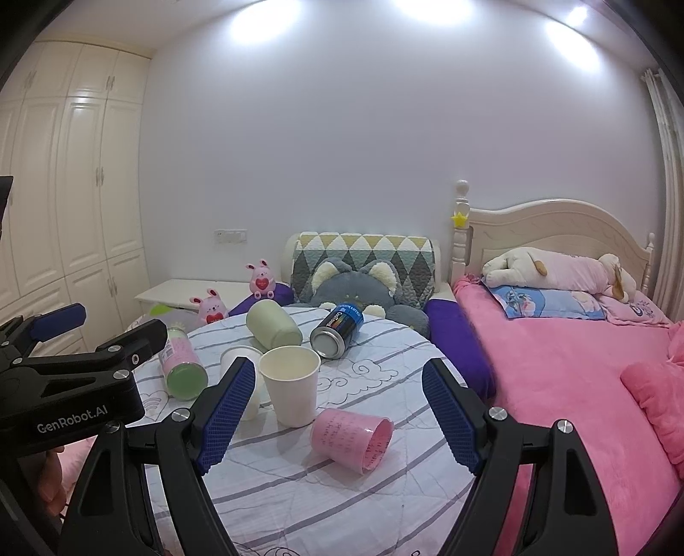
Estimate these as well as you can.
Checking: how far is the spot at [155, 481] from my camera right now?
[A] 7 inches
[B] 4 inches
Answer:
A
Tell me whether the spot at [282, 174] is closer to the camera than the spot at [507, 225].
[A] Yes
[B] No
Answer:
B
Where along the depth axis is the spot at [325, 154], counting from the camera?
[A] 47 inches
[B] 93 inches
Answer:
A
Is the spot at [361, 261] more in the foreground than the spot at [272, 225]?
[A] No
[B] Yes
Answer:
B
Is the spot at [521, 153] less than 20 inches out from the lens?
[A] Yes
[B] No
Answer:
B
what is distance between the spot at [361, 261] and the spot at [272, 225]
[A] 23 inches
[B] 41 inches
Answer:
A
